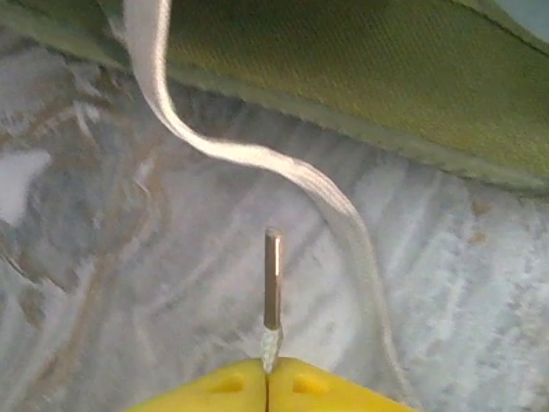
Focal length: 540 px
how far pixel <251, 404> from pixel <45, 94>
I need it in cm. Reply in plain English.
Answer:
I get 11 cm.
What's the distance to pixel <25, 138> from the camera position (cm)? Reply in plain English.
Answer:
Depth: 15 cm.
Need to know if pixel <201, 326> is further from the camera than pixel <251, 404>. Answer yes or no.
Answer:
Yes.
what is distance of pixel <236, 396> to the camera
I need it in cm. Reply in plain English.
Answer:
It's about 8 cm away.
Report the depth value at pixel <143, 164>. I need it in cm. Reply in plain English.
Answer:
Pixel <143, 164> sits about 15 cm away.
What's the z-distance of pixel <45, 94> from the camera (cm)? Reply in plain English.
Answer:
15 cm from the camera.
